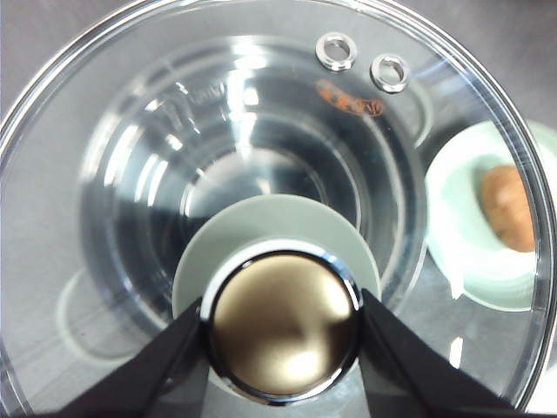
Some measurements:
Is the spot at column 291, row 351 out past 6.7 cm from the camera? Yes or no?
Yes.
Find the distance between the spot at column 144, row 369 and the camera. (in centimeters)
8.2 cm.
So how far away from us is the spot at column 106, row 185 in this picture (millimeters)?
251 mm.
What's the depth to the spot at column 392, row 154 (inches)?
10.8 in.
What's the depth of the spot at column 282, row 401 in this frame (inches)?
4.2 in.
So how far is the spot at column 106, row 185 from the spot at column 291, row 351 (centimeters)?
19.4 cm.
